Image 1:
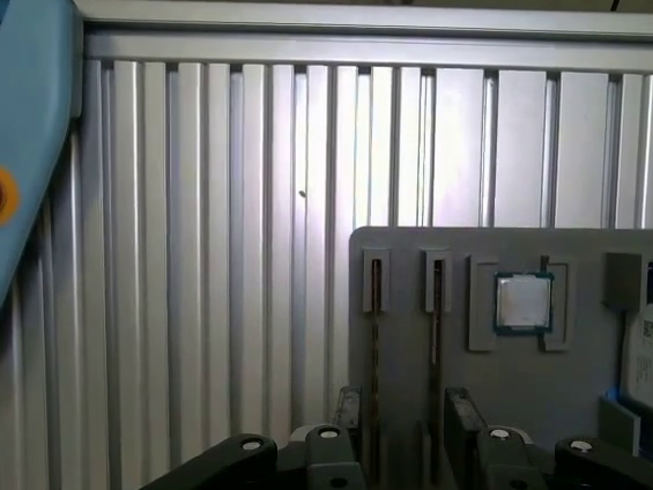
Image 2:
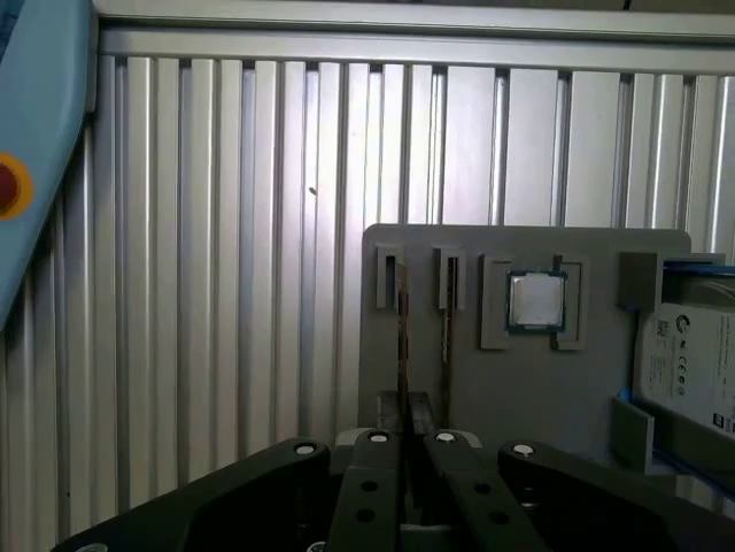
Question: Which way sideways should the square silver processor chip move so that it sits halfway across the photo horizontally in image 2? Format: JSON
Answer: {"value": "left"}

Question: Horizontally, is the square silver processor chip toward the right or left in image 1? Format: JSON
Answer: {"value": "right"}

